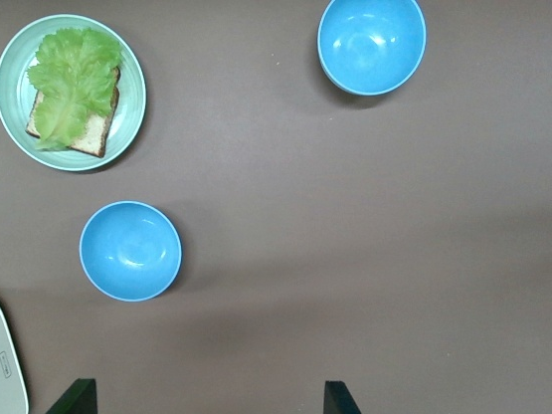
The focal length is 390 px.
How much is the width of the green bowl at x=16, y=94? Give it in cm.
20.2 cm
How far away from the viewer does the green bowl at x=16, y=94 sit? Give it in cm.
52.0 cm
How far off is the green bowl at x=16, y=94 from the blue bowl at x=371, y=40? Give it in cm.
48.7 cm
